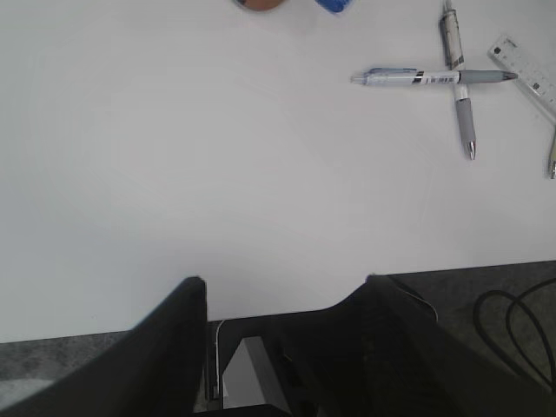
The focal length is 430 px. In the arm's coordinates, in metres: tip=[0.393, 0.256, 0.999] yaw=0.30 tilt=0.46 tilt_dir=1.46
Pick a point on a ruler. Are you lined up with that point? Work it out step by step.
Ruler: at (526, 77)
Spot straight below the gripper: (228, 248)
Error right in the picture ≈ 0.281 m
Error up in the picture ≈ 0.160 m
Picture right, in the arm's axes = (cos(yaw), sin(yaw)) = (cos(0.30), sin(0.30)) = (0.955, 0.296)
Picture up, in the arm's axes = (-sin(yaw), cos(yaw)) = (-0.296, 0.955)
Move = error right × picture right + error up × picture up = 0.281 × (0.955, 0.296) + 0.160 × (-0.296, 0.955) = (0.221, 0.236) m
Goal = tip + move = (0.393, 0.256) + (0.221, 0.236) = (0.614, 0.492) m
Length of the move = √(0.221² + 0.236²) = 0.323 m
Lined up (within 0.02 m)? 0.323 ≥ 0.02, so no
